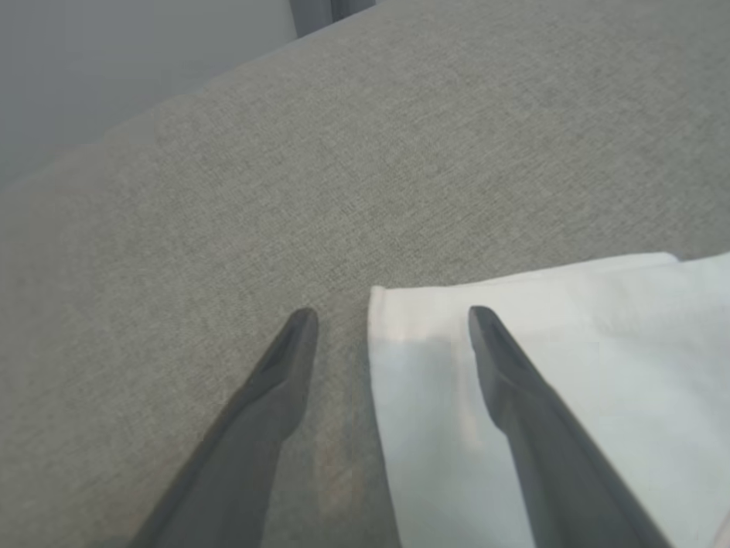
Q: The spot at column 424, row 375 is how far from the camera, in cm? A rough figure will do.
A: 11 cm.
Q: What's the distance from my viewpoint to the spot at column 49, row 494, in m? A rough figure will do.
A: 0.10 m.
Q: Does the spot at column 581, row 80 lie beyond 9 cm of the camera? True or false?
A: True.
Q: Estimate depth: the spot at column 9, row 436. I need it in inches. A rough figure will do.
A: 4 in.
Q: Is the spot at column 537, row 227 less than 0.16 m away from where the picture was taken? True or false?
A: True.
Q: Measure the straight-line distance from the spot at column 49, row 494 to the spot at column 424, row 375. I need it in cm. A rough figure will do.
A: 11 cm.
